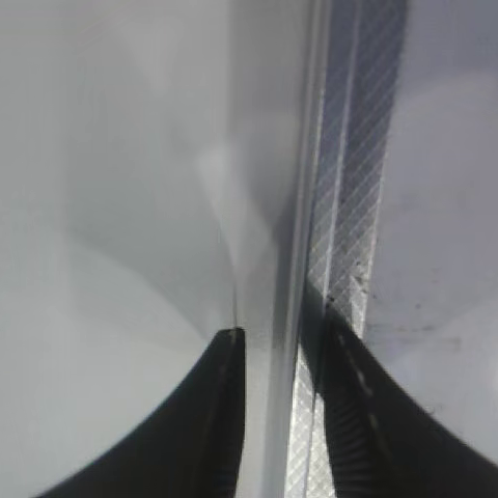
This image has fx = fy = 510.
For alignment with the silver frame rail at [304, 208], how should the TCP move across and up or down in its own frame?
0.4 cm to the right, then 3.9 cm up
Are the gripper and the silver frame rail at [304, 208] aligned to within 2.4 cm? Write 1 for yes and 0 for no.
0
